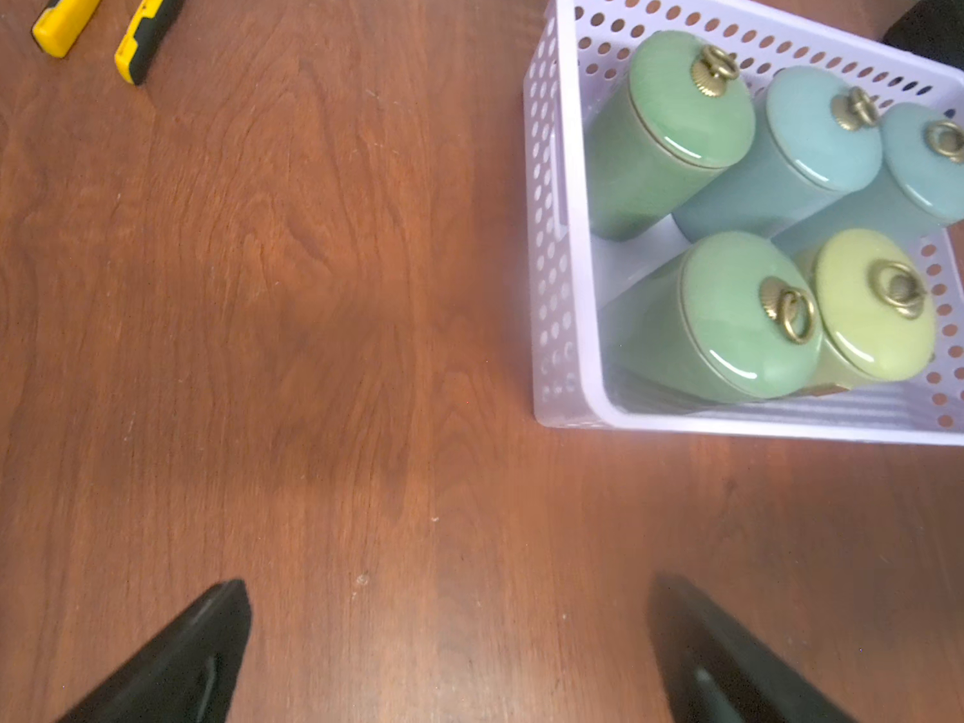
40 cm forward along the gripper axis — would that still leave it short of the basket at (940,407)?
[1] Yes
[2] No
[2]
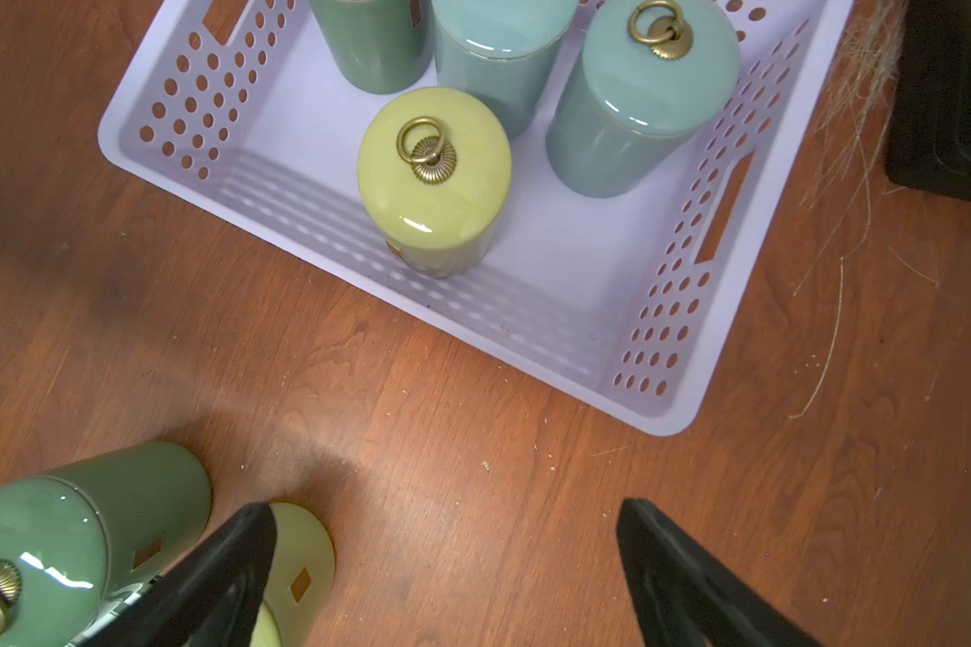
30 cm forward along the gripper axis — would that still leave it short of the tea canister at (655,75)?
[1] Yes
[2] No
[2]
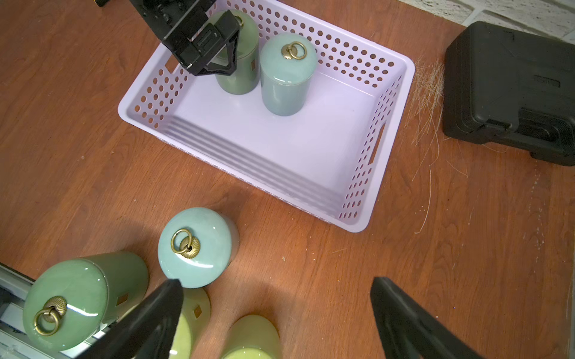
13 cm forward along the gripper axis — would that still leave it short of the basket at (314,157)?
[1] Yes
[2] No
[1]
